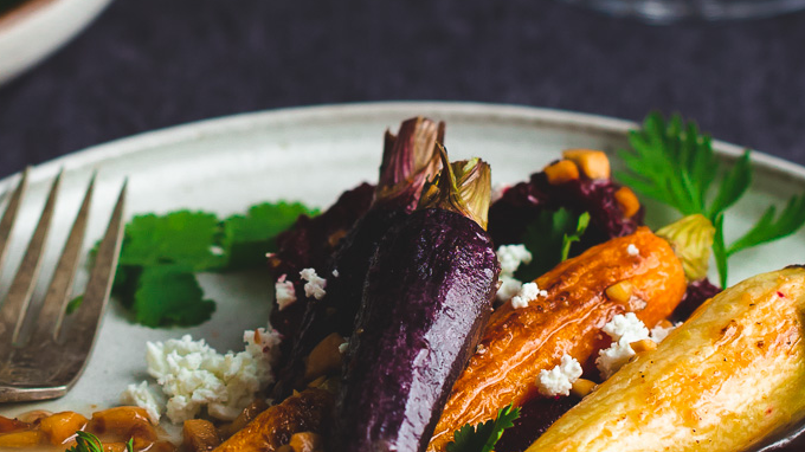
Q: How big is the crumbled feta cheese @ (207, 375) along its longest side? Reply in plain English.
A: Measured end to end, the crumbled feta cheese @ (207, 375) is approximately 2.9cm.
